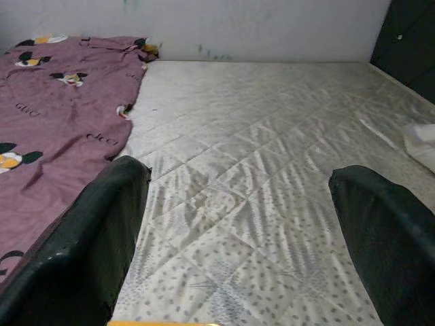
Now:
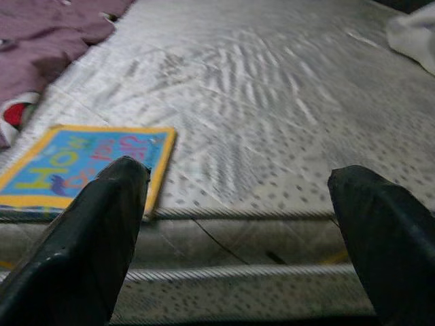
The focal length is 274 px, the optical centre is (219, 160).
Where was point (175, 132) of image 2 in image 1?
out of view
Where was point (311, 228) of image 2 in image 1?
out of view
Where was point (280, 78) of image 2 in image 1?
[310, 216]
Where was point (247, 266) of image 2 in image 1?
out of view
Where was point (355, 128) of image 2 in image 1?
hidden
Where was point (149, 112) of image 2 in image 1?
[189, 288]
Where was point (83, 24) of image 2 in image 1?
[102, 128]
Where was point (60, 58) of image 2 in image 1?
hidden
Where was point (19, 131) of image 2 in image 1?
out of view
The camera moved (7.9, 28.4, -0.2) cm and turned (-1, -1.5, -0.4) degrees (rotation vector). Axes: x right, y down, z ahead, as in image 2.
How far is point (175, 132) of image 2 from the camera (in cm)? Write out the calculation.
Same point in image 1: out of view, so can't triangulate
Depth by eye ≈ 41.3 cm
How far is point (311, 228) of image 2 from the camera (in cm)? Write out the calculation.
Same point in image 1: out of view, so can't triangulate
Depth by eye ≈ 29.9 cm
